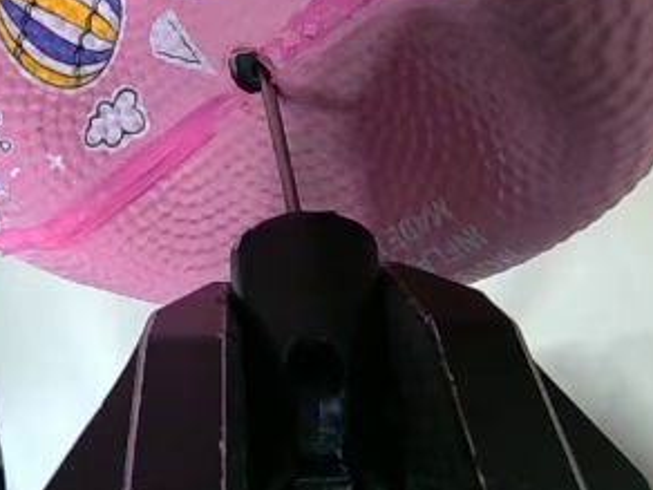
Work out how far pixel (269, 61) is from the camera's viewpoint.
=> 11.2 centimetres.
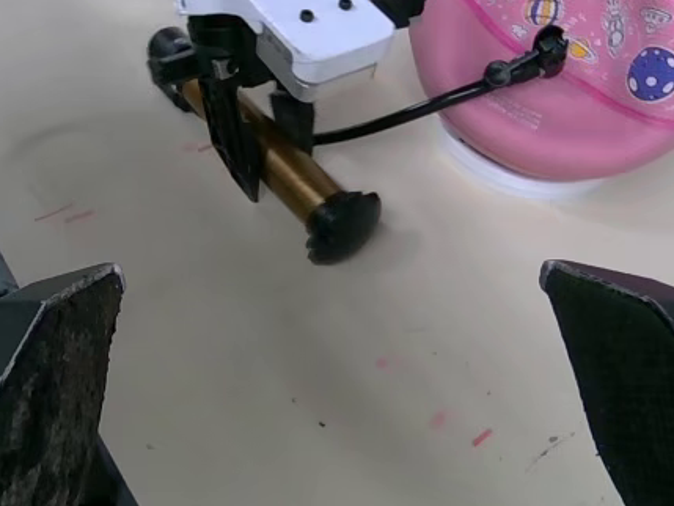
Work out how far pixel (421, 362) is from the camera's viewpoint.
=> 29.2 centimetres.
